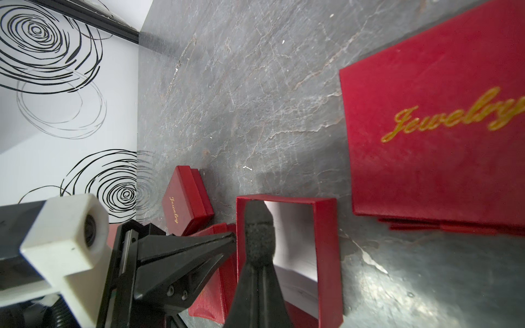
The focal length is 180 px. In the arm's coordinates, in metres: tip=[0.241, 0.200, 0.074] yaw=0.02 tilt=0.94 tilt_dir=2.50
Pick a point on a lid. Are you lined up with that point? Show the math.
Lid: at (426, 128)
Spot straight below the gripper: (323, 238)
Offset right in the image ≈ 0.063 m
Offset up in the image ≈ 0.066 m
Image right, in the arm's axes = (cos(yaw), sin(yaw)) = (cos(0.02), sin(0.02)) = (1.000, 0.020)
Image up, in the arm's axes = (-sin(yaw), cos(yaw)) = (-0.020, 1.000)
Move = offset right · image right + offset up · image up = 0.063 · (1.000, 0.020) + 0.066 · (-0.020, 1.000) = (0.062, 0.067) m
New position = tip + move = (0.241, 0.200) + (0.062, 0.067) = (0.303, 0.267) m
Distance to move = √(0.062² + 0.067²) = 0.091 m
Lined up (within 0.02 m)? 0.091 ≥ 0.02, so no
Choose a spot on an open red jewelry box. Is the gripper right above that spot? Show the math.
Open red jewelry box: at (326, 241)
Spot straight below the gripper: (323, 238)
Offset right in the image ≈ 0.011 m
Offset up in the image ≈ 0.005 m
Image right, in the arm's axes = (cos(yaw), sin(yaw)) = (cos(0.02), sin(0.02)) = (1.000, 0.020)
Image up, in the arm's axes = (-sin(yaw), cos(yaw)) = (-0.020, 1.000)
Move = offset right · image right + offset up · image up = 0.011 · (1.000, 0.020) + 0.005 · (-0.020, 1.000) = (0.011, 0.005) m
New position = tip + move = (0.241, 0.200) + (0.011, 0.005) = (0.252, 0.205) m
Distance to move = √(0.011² + 0.005²) = 0.012 m
Lined up (within 0.02 m)? 0.012 < 0.02, so yes
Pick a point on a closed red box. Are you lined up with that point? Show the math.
Closed red box: at (184, 204)
Spot straight below the gripper: (323, 238)
Offset right in the image ≈ -0.176 m
Offset up in the image ≈ 0.009 m
Image right, in the arm's axes = (cos(yaw), sin(yaw)) = (cos(0.02), sin(0.02)) = (1.000, 0.020)
Image up, in the arm's axes = (-sin(yaw), cos(yaw)) = (-0.020, 1.000)
Move = offset right · image right + offset up · image up = -0.176 · (1.000, 0.020) + 0.009 · (-0.020, 1.000) = (-0.176, 0.005) m
New position = tip + move = (0.241, 0.200) + (-0.176, 0.005) = (0.065, 0.205) m
Distance to move = √((-0.176)² + 0.005²) = 0.176 m
Lined up (within 0.02 m)? 0.176 ≥ 0.02, so no
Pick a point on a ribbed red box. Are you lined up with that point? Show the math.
Ribbed red box: at (223, 291)
Spot straight below the gripper: (323, 238)
Offset right in the image ≈ -0.084 m
Offset up in the image ≈ -0.059 m
Image right, in the arm's axes = (cos(yaw), sin(yaw)) = (cos(0.02), sin(0.02)) = (1.000, 0.020)
Image up, in the arm's axes = (-sin(yaw), cos(yaw)) = (-0.020, 1.000)
Move = offset right · image right + offset up · image up = -0.084 · (1.000, 0.020) + (-0.059) · (-0.020, 1.000) = (-0.083, -0.061) m
New position = tip + move = (0.241, 0.200) + (-0.083, -0.061) = (0.158, 0.139) m
Distance to move = √((-0.083)² + (-0.061)²) = 0.103 m
Lined up (within 0.02 m)? 0.103 ≥ 0.02, so no
